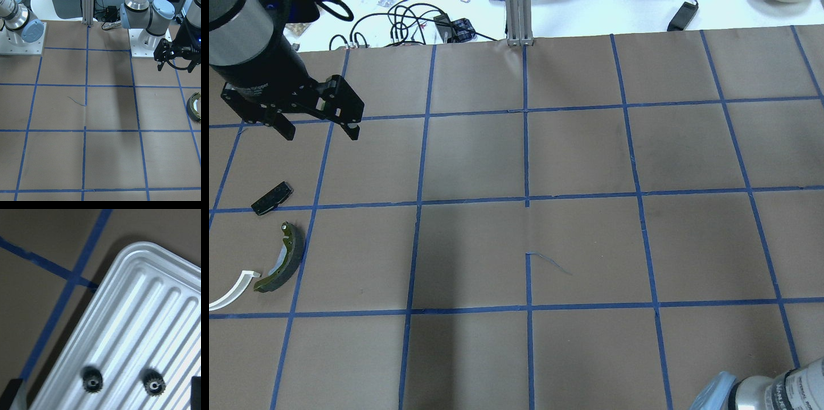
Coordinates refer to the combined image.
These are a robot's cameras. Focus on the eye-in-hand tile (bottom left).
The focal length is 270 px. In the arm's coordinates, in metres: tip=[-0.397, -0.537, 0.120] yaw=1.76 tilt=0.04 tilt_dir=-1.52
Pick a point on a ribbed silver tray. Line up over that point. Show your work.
Ribbed silver tray: at (190, 314)
Going straight down, the gripper lands at: (102, 328)
Gap right in the picture ~ 0.088 m
Gap up in the picture ~ 0.014 m
Picture right, in the arm's axes = (cos(yaw), sin(yaw)) = (cos(1.76), sin(1.76)) = (-0.188, 0.982)
Picture up, in the arm's axes = (-sin(yaw), cos(yaw)) = (-0.982, -0.188)
Move = gap right * picture right + gap up * picture up = 0.088 * (-0.188, 0.982) + 0.014 * (-0.982, -0.188) = (-0.030, 0.084) m
Goal = tip + move = (-0.397, -0.537) + (-0.030, 0.084) = (-0.427, -0.453) m
Distance to move = sqrt((-0.030)**2 + 0.084**2) = 0.089 m
Lined up already (within 0.02 m)? 0.089 >= 0.02, so no
